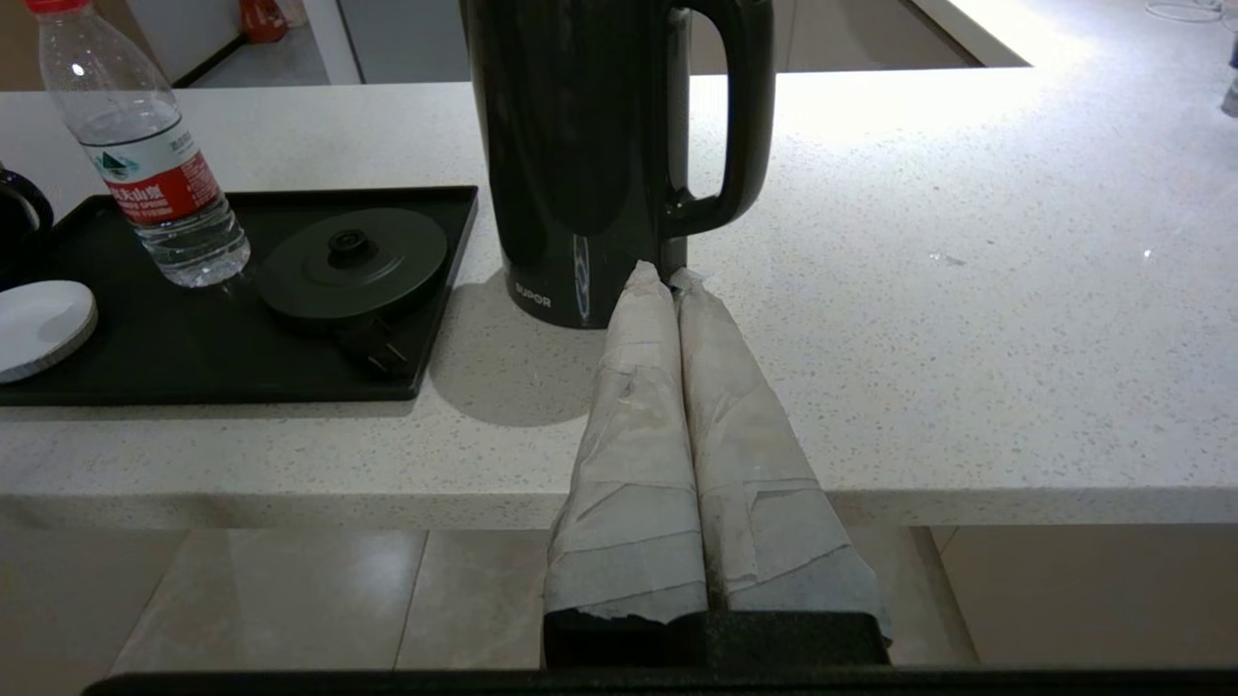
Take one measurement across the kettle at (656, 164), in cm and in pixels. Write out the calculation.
Real span ≈ 16.3 cm
Edges: (487, 164), (766, 164)
Span in the image = 766 - 487 = 279 px
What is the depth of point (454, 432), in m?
0.375
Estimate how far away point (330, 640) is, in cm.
115.6
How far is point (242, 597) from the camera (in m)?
1.211
